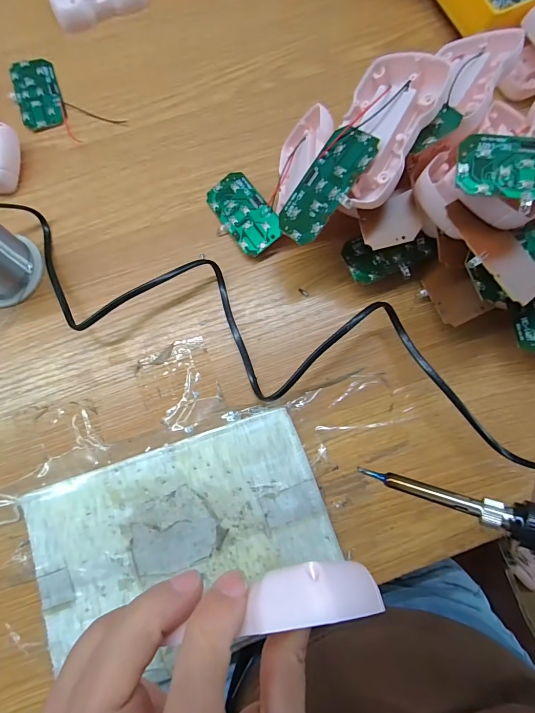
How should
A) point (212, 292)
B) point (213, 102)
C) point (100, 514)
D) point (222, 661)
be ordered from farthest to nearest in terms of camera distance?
point (213, 102) → point (212, 292) → point (100, 514) → point (222, 661)

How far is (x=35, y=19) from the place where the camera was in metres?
0.35

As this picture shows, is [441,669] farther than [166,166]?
No

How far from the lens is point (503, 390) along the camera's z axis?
11.04 inches

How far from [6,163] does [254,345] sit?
9.89 inches

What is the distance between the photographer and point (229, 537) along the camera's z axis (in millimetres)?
244

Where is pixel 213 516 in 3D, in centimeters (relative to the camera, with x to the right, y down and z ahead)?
(-3.8, 11.2, 24.7)

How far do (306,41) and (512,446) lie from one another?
399mm

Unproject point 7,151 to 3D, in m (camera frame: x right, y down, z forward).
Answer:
(-0.210, -0.164, 0.295)

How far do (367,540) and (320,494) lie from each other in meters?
0.04

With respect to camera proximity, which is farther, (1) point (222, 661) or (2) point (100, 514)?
(2) point (100, 514)

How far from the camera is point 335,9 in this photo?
36.3 cm

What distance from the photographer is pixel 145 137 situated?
322 mm

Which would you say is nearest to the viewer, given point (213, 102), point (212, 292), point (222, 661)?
point (222, 661)

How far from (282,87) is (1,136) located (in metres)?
0.24

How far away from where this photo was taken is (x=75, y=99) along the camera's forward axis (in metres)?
0.33

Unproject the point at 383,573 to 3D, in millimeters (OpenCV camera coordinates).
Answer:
(79, 150, 246)

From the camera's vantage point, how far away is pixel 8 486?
0.827ft

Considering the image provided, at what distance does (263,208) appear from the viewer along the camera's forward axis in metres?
0.29

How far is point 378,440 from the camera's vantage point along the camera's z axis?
269mm

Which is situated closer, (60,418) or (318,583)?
(318,583)

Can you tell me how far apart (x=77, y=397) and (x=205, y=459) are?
0.11 metres

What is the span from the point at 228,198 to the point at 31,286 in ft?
0.57
